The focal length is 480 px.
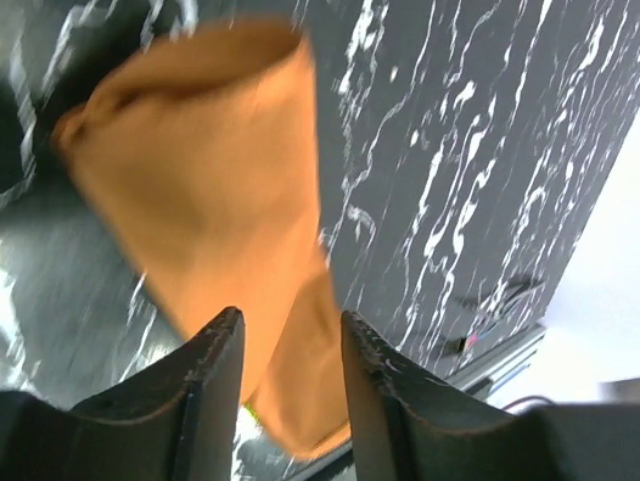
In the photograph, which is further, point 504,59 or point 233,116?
point 504,59

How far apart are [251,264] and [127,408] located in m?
0.12

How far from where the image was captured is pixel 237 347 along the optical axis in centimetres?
13.5

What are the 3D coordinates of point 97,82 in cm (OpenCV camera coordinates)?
(-7.0, -5.0, 14.7)

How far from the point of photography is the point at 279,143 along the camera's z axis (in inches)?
6.07

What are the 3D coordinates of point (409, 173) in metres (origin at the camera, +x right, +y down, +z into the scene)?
(0.055, -0.041, 0.299)

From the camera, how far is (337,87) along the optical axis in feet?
0.73

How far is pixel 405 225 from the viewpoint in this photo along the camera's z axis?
1.059ft

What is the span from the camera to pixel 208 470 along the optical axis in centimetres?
9.4

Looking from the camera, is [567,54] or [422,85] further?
[567,54]

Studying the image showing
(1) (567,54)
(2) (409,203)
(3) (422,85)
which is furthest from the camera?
(1) (567,54)

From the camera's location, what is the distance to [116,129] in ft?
0.45

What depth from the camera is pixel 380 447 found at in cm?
8.9

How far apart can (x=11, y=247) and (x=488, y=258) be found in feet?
1.34

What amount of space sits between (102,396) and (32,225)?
0.321 ft

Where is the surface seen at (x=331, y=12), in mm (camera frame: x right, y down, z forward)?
(5, -96, 204)

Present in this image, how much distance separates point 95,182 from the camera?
0.472 ft

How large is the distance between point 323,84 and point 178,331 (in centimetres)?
13.0

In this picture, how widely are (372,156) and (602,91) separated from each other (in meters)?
0.37

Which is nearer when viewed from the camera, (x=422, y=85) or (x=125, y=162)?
(x=125, y=162)

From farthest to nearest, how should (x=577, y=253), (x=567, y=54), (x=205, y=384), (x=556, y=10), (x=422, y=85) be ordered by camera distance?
(x=577, y=253) → (x=567, y=54) → (x=556, y=10) → (x=422, y=85) → (x=205, y=384)

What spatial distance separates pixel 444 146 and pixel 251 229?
7.32 inches

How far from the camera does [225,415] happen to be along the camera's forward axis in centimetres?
11.5
